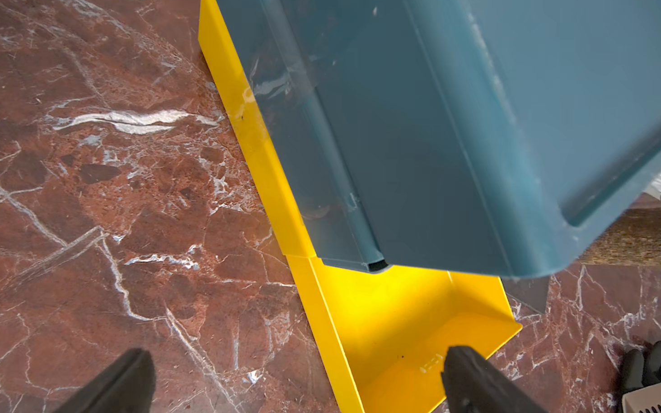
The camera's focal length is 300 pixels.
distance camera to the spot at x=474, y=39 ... 9 centimetres
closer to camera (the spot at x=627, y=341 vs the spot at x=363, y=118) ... The spot at x=363, y=118
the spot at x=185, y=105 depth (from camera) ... 26 centimetres
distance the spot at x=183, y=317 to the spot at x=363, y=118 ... 22 centimetres
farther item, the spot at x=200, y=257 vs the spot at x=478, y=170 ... The spot at x=200, y=257
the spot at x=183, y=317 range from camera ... 24 centimetres
